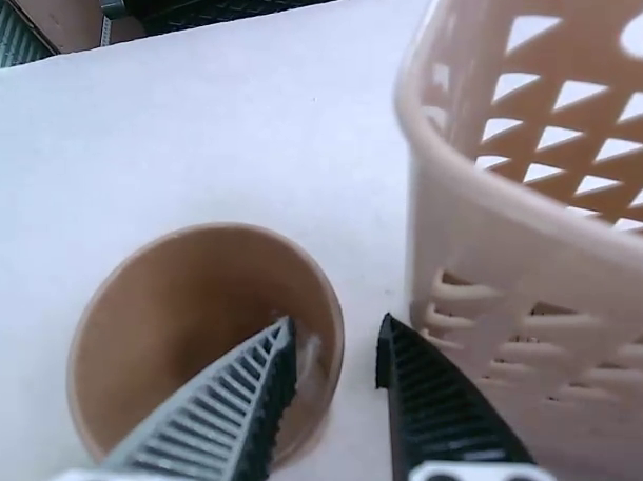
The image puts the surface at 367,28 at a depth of 11.9 in.
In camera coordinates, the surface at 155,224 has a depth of 9.8 in.
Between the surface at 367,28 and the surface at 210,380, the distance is 10.3 in.
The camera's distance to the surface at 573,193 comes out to 6.9 in.
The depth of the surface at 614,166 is 6.4 in.
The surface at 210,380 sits 4.1 in from the camera.
